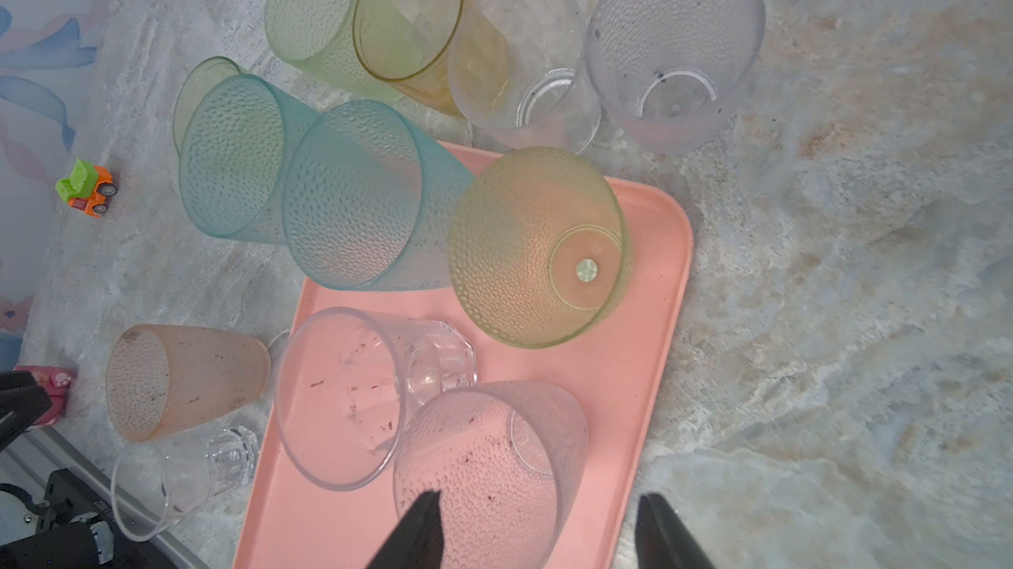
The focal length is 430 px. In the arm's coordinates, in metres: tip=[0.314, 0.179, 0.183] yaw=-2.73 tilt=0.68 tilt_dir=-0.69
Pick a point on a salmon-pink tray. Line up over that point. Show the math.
Salmon-pink tray: at (313, 532)
Where the gripper would land: (636, 401)
Error right in the picture ≈ -0.244 m
Error up in the picture ≈ -0.101 m
Picture right, in the arm's axes = (cos(yaw), sin(yaw)) = (cos(-2.73), sin(-2.73)) = (-0.916, -0.400)
Picture up, in the arm's axes = (-sin(yaw), cos(yaw)) = (0.400, -0.916)
Move = error right · picture right + error up · picture up = -0.244 · (-0.916, -0.400) + (-0.101) · (0.400, -0.916) = (0.183, 0.190) m
Target = tip + move = (0.314, 0.179) + (0.183, 0.190) = (0.497, 0.369) m
Length of the move = √(0.183² + 0.190²) = 0.264 m
Lined up to begin with (within 0.02 m)? 0.264 ≥ 0.02, so no
